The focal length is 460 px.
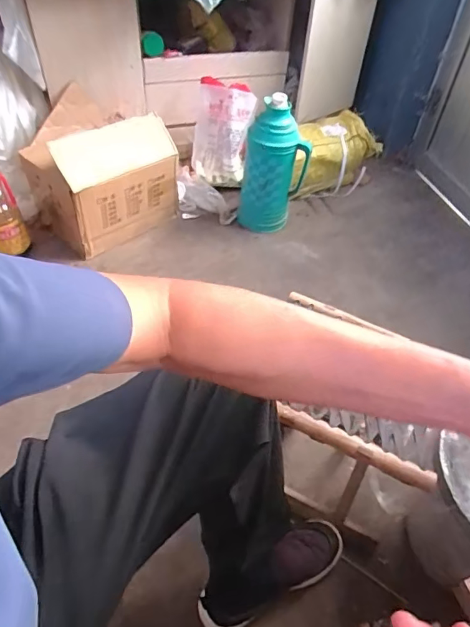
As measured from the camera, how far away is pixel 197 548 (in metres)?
0.767

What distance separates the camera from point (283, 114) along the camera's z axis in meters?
1.143

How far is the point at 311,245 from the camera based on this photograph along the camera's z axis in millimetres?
1353

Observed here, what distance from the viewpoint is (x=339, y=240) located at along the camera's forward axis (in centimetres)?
136.1

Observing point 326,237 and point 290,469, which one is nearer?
point 290,469

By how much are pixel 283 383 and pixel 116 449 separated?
21.5 centimetres

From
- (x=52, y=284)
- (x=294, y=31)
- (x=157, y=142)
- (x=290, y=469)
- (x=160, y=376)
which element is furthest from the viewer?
(x=294, y=31)

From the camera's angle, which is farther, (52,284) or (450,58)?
(450,58)

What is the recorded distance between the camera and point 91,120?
4.066 ft

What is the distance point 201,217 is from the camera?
1.374 metres

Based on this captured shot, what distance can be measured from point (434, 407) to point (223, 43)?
1.339m

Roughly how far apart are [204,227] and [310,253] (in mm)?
324

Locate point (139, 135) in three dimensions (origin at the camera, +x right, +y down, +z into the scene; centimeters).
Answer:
(-23.2, -43.2, 111.0)

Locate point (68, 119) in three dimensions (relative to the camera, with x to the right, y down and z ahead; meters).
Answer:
(-0.452, -0.526, 1.239)

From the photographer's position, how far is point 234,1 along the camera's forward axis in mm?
1337

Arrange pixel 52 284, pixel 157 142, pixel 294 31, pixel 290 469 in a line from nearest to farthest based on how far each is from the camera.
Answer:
1. pixel 52 284
2. pixel 290 469
3. pixel 157 142
4. pixel 294 31

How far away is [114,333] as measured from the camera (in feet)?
0.946

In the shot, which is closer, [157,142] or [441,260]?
[157,142]

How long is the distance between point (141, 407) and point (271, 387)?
193 millimetres

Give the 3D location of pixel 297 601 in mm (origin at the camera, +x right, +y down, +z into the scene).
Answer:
(102, 468, 744)

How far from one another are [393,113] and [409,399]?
5.164ft

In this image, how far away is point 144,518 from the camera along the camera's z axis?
1.457 ft

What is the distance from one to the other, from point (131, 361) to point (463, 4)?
1.564 m
